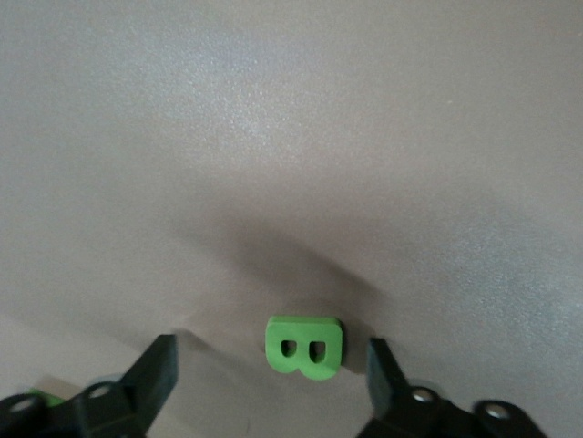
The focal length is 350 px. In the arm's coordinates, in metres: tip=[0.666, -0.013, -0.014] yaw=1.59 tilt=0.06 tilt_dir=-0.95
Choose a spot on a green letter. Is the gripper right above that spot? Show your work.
Green letter: pixel (305, 347)
Spot straight below the gripper: (272, 356)
Gap right in the image ≈ 0.016 m
Gap up in the image ≈ 0.014 m
Image right, in the arm's axes = (cos(yaw), sin(yaw)) = (cos(1.59), sin(1.59)) = (-0.019, 1.000)
Image up, in the arm's axes = (-sin(yaw), cos(yaw)) = (-1.000, -0.019)
Move = gap right × image right + gap up × image up = 0.016 × (-0.019, 1.000) + 0.014 × (-1.000, -0.019) = (-0.014, 0.016) m
Goal = tip + move = (0.666, -0.013) + (-0.014, 0.016) = (0.652, 0.003) m
Length of the move = √((-0.014)² + 0.016²) = 0.021 m
Lined up (within 0.02 m)? 0.021 ≥ 0.02, so no
